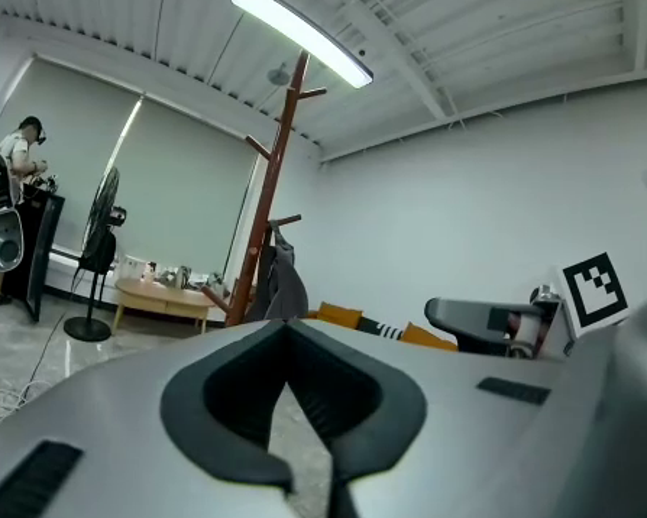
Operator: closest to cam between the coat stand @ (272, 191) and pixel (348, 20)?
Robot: the coat stand @ (272, 191)
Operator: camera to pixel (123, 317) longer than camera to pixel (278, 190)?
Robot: no
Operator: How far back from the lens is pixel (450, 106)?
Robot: 1.70 m
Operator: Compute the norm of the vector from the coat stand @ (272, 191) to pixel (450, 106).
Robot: 2.23 m
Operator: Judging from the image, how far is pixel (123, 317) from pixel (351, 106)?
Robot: 3.41 m
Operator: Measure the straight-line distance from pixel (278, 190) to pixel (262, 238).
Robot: 2.58 m
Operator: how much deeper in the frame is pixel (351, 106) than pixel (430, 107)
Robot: 0.43 m
